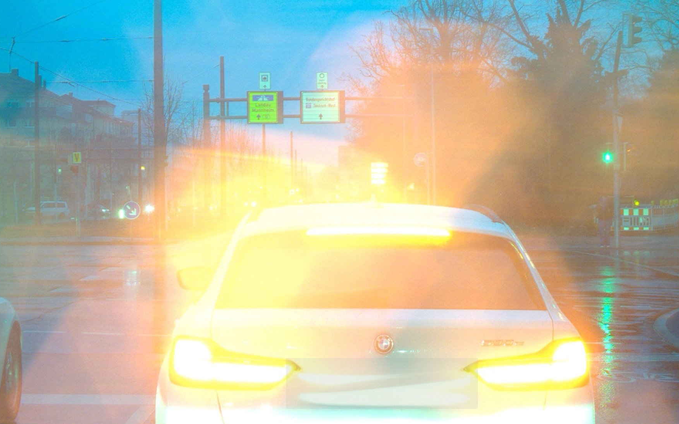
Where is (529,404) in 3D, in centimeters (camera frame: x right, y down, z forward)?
(70, 71, 489)

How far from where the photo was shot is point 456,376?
4.87 meters

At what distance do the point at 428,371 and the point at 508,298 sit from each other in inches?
15.7

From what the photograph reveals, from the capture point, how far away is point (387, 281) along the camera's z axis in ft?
16.0

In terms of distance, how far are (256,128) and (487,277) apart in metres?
64.8

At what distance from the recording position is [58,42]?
158ft

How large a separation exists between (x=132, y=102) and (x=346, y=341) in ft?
133

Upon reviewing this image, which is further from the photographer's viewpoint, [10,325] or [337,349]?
[10,325]

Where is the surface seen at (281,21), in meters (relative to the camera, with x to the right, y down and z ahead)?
(-3.03, -9.86, 68.85)

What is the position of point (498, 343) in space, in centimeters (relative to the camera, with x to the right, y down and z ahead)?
(58, 48, 486)

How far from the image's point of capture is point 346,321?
16.0 ft

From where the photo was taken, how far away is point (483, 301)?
194 inches

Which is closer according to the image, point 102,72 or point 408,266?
point 408,266

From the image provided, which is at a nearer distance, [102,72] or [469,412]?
[469,412]

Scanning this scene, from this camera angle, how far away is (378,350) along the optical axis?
4.85 metres

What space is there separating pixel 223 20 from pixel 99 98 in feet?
68.7

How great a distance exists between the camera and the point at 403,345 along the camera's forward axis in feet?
15.9

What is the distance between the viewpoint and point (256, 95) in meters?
69.2

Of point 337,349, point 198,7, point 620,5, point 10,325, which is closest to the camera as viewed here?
point 337,349

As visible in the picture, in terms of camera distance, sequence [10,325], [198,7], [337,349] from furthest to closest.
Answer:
[198,7]
[10,325]
[337,349]

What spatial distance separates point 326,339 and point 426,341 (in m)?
0.37

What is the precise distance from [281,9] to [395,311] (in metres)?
64.8

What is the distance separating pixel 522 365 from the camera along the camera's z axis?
4871 millimetres
